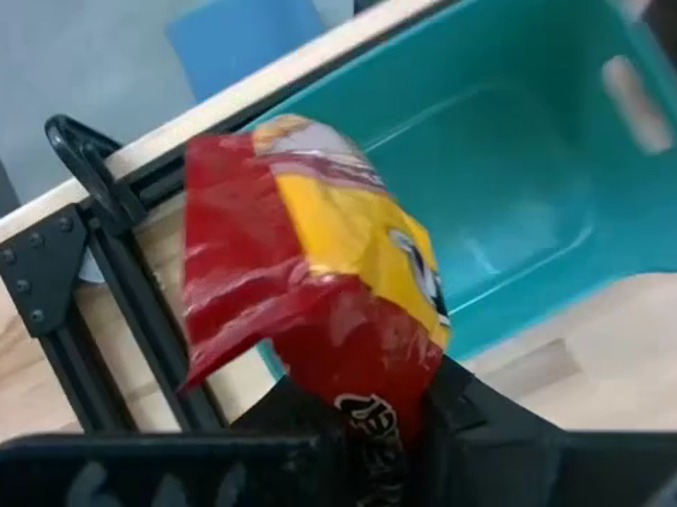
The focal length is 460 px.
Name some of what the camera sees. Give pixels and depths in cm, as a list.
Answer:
- red-and-yellow packet [320, 304]: 6.0 cm
- open teal bin [532, 183]: 26.8 cm

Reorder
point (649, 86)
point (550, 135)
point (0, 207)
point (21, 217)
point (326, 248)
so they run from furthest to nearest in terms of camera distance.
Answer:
1. point (0, 207)
2. point (21, 217)
3. point (550, 135)
4. point (649, 86)
5. point (326, 248)

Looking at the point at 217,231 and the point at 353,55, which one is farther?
the point at 353,55

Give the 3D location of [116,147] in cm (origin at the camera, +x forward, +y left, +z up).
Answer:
(29.4, 14.6, 7.0)

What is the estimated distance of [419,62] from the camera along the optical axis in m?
0.221

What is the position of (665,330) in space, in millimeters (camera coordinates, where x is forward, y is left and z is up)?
(269, -189, -45)

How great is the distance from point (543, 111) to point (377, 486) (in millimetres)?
248

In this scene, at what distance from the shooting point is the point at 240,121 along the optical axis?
26.6 centimetres

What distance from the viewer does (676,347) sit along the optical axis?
0.268 m

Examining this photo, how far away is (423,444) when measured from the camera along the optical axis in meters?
0.066

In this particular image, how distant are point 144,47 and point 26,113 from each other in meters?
0.347

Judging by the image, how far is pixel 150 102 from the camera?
42.49 inches

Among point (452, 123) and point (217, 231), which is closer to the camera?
point (217, 231)

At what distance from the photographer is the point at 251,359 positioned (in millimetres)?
280

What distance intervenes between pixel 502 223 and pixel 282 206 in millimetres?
228

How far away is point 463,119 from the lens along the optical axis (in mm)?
271

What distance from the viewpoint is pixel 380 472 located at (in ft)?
0.247

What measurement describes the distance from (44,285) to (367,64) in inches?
8.79
